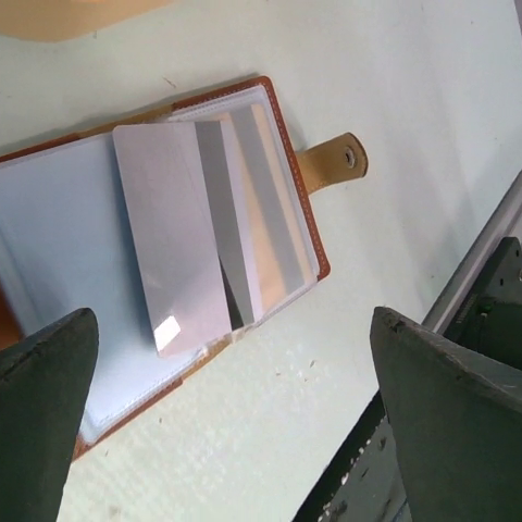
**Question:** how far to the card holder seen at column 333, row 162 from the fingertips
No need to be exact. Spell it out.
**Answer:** Eleven centimetres

